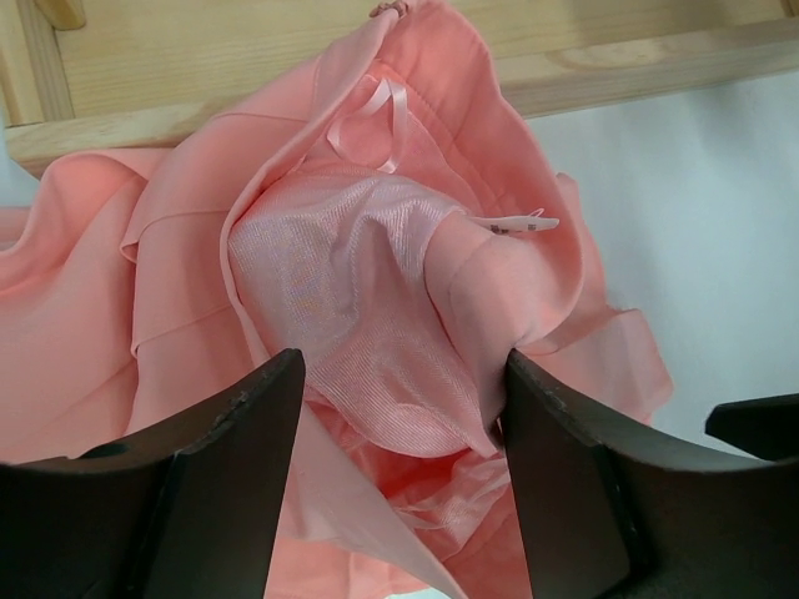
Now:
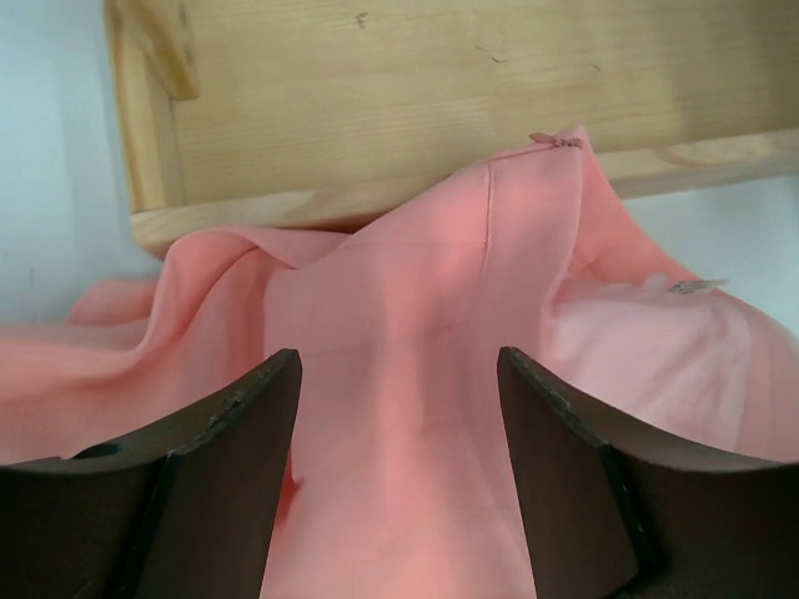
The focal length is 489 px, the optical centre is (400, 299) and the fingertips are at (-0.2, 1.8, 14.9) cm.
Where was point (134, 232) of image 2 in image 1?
[10, 148]
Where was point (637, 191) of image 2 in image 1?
[539, 105]
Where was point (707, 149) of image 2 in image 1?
[598, 53]
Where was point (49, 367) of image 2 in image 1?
out of view
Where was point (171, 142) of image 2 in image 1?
[55, 68]
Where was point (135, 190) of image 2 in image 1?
[8, 104]
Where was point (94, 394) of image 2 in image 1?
out of view
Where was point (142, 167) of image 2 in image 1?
[15, 82]
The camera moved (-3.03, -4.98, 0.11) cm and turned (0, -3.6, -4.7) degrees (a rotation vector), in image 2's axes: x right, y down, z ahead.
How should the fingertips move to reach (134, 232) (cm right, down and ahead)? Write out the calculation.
In image 1: (10, 148)
Lens distortion: small
Corrected for the turn = (10, 148) rotated by (0, 3.6, 4.7) degrees = (71, 126)
Shift in y = 126 - 232 = -106 px
Pixels from centre = 126 - 299 = -173 px
Depth = (focal length * move down - pixels from centre * move ahead) / shift = (489 * (-4.98) - (-173) * 0.11) / (-106) = (-2435.22 - (-19.03)) / (-106) = -2416.19 / (-106) = 22.8 cm
Right of the camera = (x - centre x) * depth / focal length = (134 - 400) * 22.8 / 489 = -12.4 cm
Down from the camera = (y - centre y) * depth / focal length = (232 - 299) * 22.8 / 489 = -3.1 cm
From the fingertips = (right, down, depth) - fingertips = (-12.4, -3.1, 22.8) - (-0.2, 1.8, 14.9) = (-12.2, -4.9, 7.9) cm
Would closing now pinch that exact spot? no
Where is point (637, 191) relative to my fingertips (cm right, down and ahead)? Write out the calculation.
In image 1: (539, 105)
Lens distortion: small
Corrected for the turn = (539, 105) rotated by (0, 3.6, 4.7) degrees = (589, 114)
Shift in y = 114 - 191 = -77 px
Pixels from centre = 114 - 299 = -185 px
Depth = (focal length * move down - pixels from centre * move ahead) / shift = (489 * (-4.98) - (-185) * 0.11) / (-77) = (-2435.22 - (-20.35)) / (-77) = -2414.87 / (-77) = 31.4 cm
Right of the camera: about 15.4 cm
Down from the camera: about -7.0 cm
From the fingertips = (right, down, depth) - fingertips = (15.4, -7.0, 31.4) - (-0.2, 1.8, 14.9) = (15.6, -8.8, 16.5) cm
Would closing now pinch that exact spot? no
